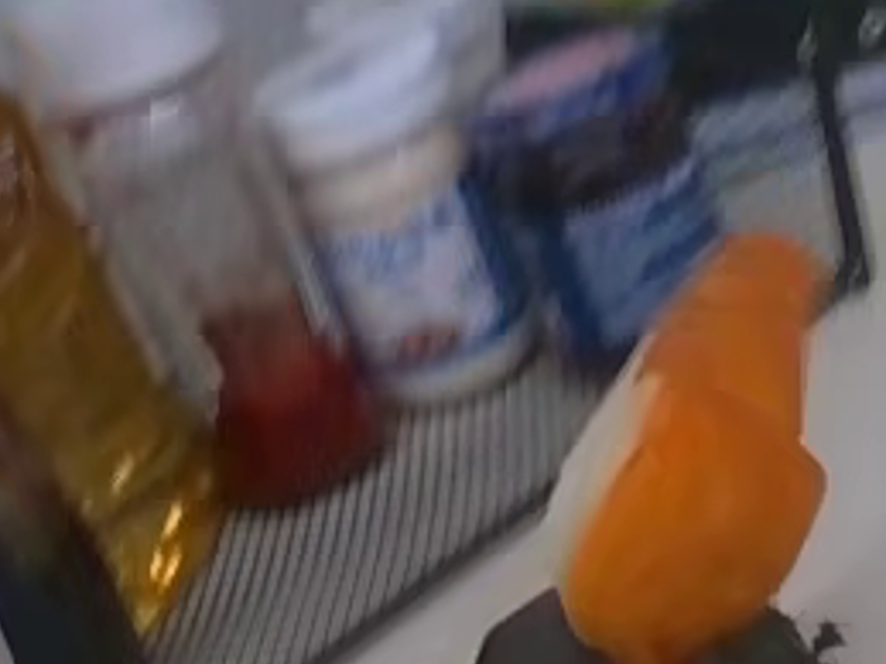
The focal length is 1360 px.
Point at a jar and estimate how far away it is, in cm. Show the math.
Pixel: (357, 114)
Edges: (337, 41), (455, 395)
Span in pixels = sqrt((455 - 337)^2 + (395 - 41)^2) = 373 px
True span ≈ 10.7 cm
Distance = focal length * true span / span in pixels = 1360 * 10.7 / 373 = 39.0 cm
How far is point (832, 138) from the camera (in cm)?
35.8
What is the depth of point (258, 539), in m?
0.38
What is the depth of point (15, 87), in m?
0.33
